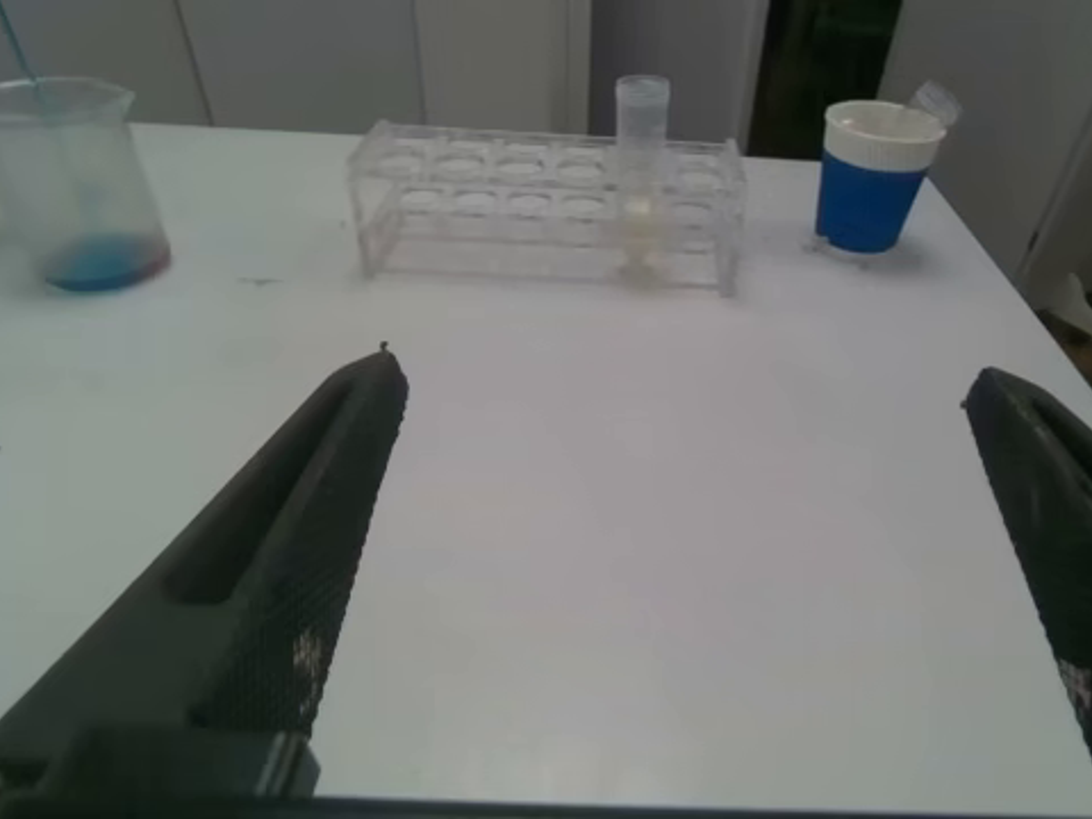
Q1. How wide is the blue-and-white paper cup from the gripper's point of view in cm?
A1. 6.3 cm.

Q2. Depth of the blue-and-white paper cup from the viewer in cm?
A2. 49.7 cm.

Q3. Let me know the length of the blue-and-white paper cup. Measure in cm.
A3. 10.0 cm.

